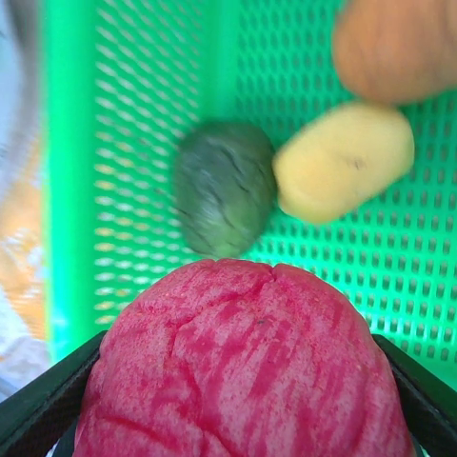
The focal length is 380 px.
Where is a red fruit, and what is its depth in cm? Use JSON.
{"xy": [240, 362], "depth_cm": 7.0}
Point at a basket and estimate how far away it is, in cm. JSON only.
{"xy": [69, 143], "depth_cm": 15.7}
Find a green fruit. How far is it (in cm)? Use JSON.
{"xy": [223, 186], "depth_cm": 17.5}
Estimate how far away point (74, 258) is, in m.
0.166
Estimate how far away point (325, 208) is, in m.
0.168
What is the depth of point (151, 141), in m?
0.194
